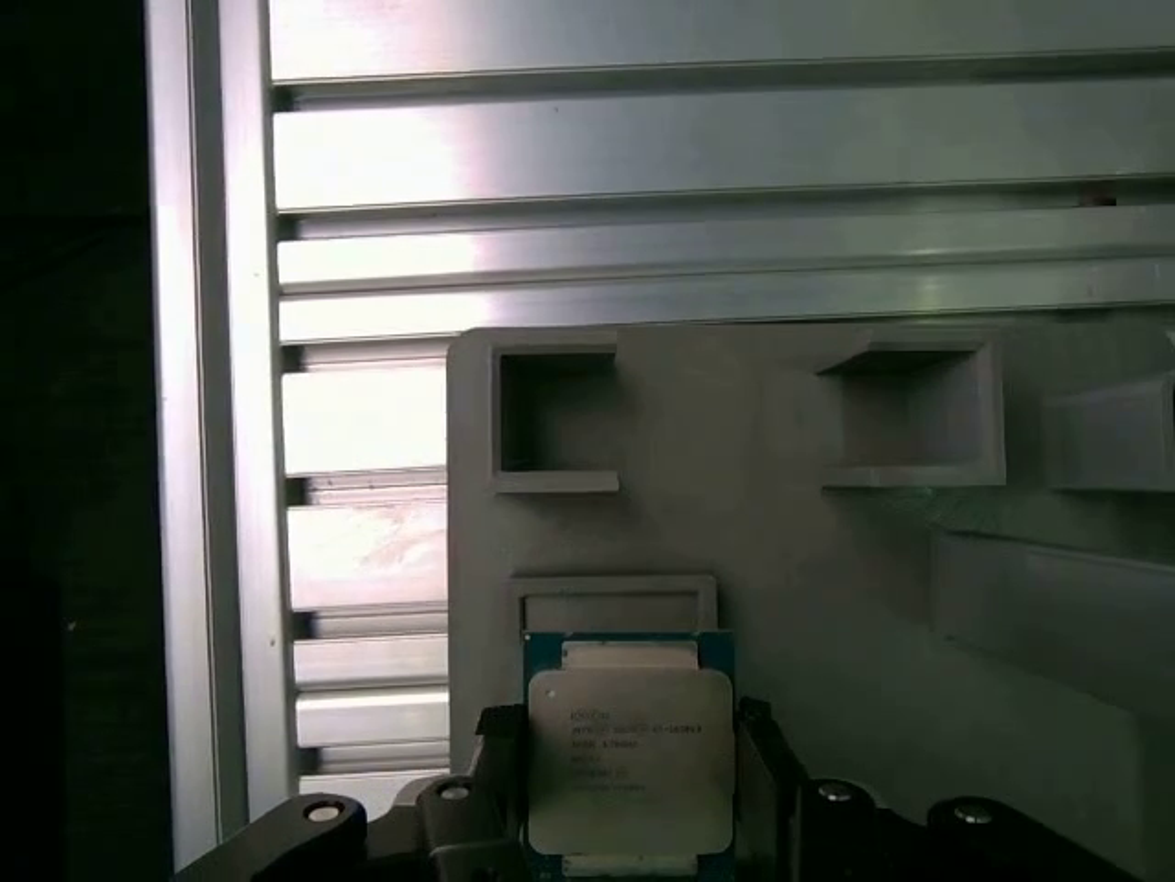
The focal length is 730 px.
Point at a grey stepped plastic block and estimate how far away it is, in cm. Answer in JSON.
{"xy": [1084, 620], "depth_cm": 15.3}
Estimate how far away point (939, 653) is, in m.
0.21
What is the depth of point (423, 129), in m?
0.22
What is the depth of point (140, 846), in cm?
102.3
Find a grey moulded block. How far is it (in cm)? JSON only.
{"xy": [915, 394], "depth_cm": 20.9}
